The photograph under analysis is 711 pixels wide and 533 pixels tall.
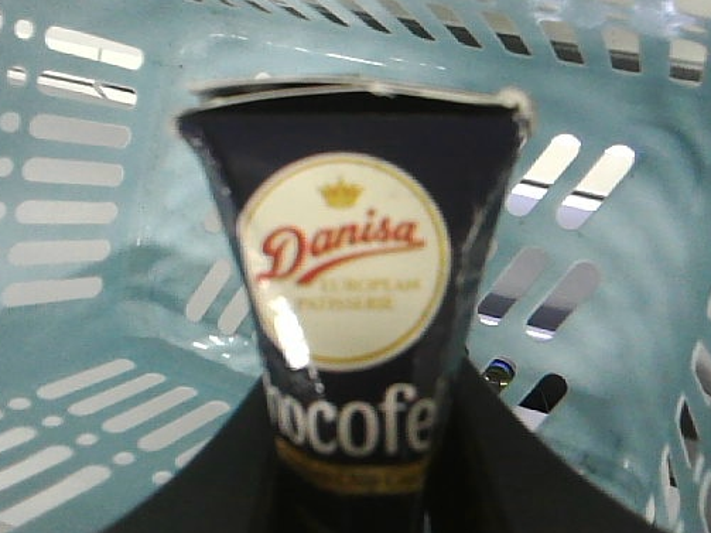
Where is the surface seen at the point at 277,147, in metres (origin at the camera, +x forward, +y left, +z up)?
(0.070, 0.008, 0.012)

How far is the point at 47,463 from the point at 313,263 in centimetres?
19.5

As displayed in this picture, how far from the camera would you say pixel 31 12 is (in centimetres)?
24.7

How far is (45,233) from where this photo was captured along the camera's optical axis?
0.935ft

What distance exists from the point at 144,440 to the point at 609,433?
0.16 metres

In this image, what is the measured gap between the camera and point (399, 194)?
6.9 centimetres

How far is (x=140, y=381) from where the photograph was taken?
0.28 metres

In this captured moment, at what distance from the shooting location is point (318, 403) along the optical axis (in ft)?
0.24

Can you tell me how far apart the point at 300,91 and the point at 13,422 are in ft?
0.70

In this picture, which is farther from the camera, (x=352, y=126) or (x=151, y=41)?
(x=151, y=41)

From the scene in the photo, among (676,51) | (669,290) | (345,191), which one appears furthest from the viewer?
(669,290)

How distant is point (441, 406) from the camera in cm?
7.6

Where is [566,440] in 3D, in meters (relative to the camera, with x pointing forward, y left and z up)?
(0.255, -0.076, -0.063)

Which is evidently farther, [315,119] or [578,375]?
[578,375]

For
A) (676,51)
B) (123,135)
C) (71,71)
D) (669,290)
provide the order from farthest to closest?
(123,135), (71,71), (669,290), (676,51)

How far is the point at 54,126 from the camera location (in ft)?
0.90

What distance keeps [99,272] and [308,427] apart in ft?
0.86

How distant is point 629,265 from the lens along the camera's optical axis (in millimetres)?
242

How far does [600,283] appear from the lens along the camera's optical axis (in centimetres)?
24.6

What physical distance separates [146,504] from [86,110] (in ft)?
0.80

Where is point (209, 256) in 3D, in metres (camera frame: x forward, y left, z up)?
(0.308, 0.064, 0.004)

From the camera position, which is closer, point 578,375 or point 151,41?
point 578,375

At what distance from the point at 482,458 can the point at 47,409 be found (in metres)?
0.22
